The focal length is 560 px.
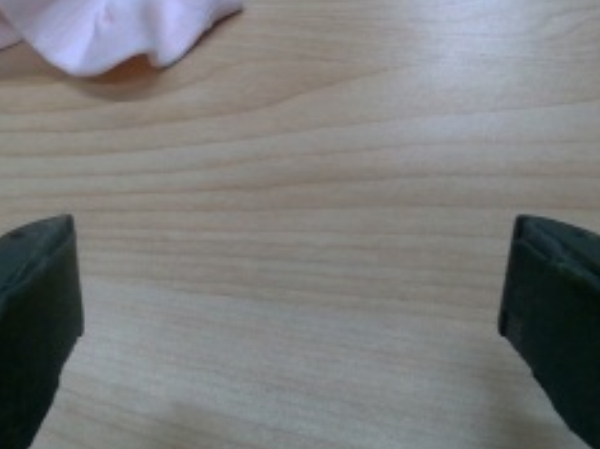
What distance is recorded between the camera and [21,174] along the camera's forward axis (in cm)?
16.1

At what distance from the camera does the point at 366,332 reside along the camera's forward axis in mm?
121

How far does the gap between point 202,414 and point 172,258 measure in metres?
0.040

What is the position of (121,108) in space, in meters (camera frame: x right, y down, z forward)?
(-0.058, -0.038, 0.174)

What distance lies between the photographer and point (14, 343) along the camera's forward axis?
0.067 m

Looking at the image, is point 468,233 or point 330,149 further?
point 330,149

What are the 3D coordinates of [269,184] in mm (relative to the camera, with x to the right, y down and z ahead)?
(-8, -11, 149)

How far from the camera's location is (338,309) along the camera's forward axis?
125 millimetres

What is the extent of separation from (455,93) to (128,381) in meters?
0.116

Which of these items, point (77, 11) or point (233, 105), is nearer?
point (233, 105)

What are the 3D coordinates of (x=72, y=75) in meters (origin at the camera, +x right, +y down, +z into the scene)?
(-0.080, -0.053, 0.187)

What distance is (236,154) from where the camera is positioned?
0.156 meters

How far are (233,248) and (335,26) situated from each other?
0.092m

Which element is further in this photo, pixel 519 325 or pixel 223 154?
pixel 223 154

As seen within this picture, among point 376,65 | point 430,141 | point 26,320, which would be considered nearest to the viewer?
point 26,320

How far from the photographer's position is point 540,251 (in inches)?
3.33

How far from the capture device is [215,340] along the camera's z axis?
0.403 feet

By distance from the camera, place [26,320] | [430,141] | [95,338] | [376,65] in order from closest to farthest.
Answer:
[26,320], [95,338], [430,141], [376,65]

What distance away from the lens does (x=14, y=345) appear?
67mm

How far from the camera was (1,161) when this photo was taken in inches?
6.49

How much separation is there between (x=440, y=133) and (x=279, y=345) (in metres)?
0.073

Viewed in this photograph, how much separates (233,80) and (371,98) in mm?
44
